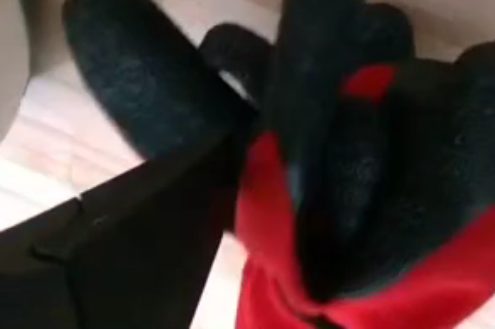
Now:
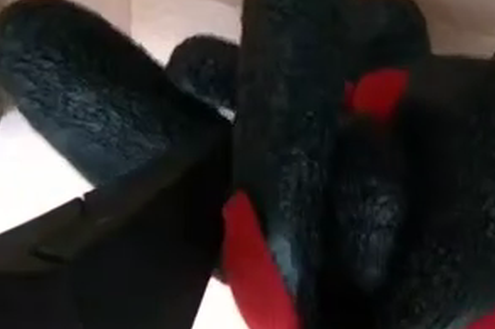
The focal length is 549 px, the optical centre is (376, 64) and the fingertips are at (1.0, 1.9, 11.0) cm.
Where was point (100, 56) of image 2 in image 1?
[150, 31]
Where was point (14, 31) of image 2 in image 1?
[88, 2]
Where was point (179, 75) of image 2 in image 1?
[210, 53]
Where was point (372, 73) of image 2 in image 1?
[366, 67]
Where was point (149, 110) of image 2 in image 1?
[181, 78]
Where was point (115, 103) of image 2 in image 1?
[155, 70]
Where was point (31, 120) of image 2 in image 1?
[85, 77]
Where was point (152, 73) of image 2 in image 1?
[187, 49]
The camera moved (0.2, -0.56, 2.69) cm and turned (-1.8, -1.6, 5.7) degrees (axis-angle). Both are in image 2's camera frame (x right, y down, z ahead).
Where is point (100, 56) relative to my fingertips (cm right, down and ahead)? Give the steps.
Same point in image 1: (150, 31)
Lens distortion: small
With the camera's turn undone = (150, 31) rotated by (1.8, 1.6, -5.7) degrees = (164, 36)
Parallax in x = 164 - 100 = 64 px
Pixels from centre = 164 - 376 = -212 px
Depth = (focal length * move right - pixels from centre * move ahead) / parallax = (549 * 0.2 - (-212) * 2.69) / 64 = (109.8 - (-570.28)) / 64 = 680.08 / 64 = 10.6 cm
Right of the camera = (x - centre x) * depth / focal length = (100 - 376) * 10.6 / 549 = -5.3 cm
Down from the camera = (y - centre y) * depth / focal length = (56 - 64) * 10.6 / 549 = -0.2 cm
From the fingertips = (right, down, depth) - fingertips = (-5.3, -0.2, 10.6) - (1.0, 1.9, 11.0) = (-6.3, -2.1, -0.4) cm
Between the fingers? no
